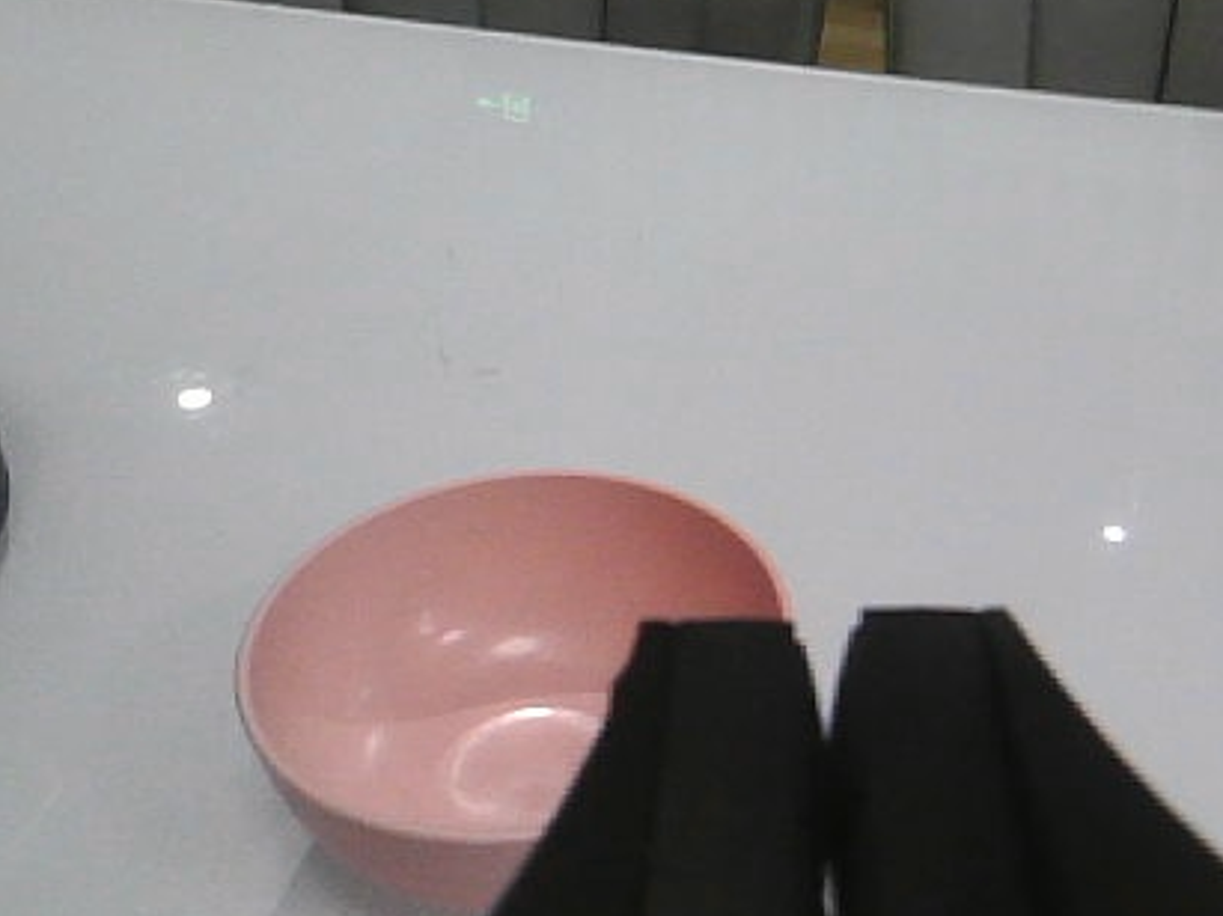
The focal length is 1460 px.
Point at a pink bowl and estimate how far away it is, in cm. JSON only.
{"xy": [489, 661], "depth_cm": 41.2}
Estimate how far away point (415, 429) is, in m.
0.54
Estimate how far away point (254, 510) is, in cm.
49.5
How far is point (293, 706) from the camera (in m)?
0.38
